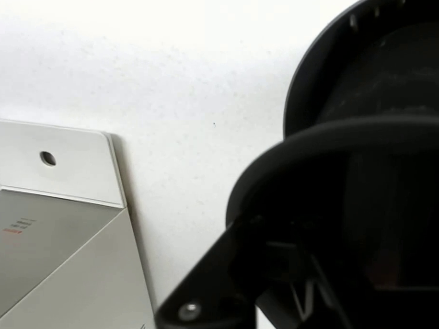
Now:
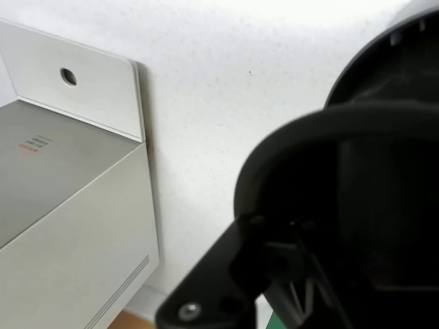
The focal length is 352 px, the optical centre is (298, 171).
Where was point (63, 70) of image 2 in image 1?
[42, 153]
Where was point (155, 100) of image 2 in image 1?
[132, 166]
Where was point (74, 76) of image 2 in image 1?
[53, 157]
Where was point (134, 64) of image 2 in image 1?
[108, 136]
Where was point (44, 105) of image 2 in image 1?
[26, 189]
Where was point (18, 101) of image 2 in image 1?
[2, 190]
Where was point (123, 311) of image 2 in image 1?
out of view
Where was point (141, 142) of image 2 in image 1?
[123, 208]
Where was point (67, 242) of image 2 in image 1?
[56, 317]
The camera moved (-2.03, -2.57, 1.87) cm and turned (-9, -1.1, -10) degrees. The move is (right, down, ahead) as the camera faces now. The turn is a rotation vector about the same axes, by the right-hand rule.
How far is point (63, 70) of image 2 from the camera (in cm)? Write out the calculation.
In image 1: (42, 153)
Lens distortion: small
Without the rotation = (42, 153) rotated by (9, 1.1, 10) degrees = (57, 53)
Shift in y = 53 - 70 = -17 px
Pixels from centre = 53 - 171 = -118 px
Depth = (focal length × move down - pixels from centre × move ahead) / shift = (352 × (-2.57) - (-118) × 1.87) / (-17) = (-904.64 - (-220.66)) / (-17) = -683.98 / (-17) = 40.2 cm
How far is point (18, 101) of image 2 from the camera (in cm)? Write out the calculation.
In image 1: (2, 190)
Lens distortion: small
Without the rotation = (2, 190) rotated by (9, 1.1, 10) degrees = (15, 84)
Shift in y = 84 - 101 = -17 px
Pixels from centre = 84 - 171 = -87 px
Depth = (focal length × move down - pixels from centre × move ahead) / shift = (352 × (-2.57) - (-87) × 1.87) / (-17) = (-904.64 - (-162.69)) / (-17) = -741.95 / (-17) = 43.6 cm
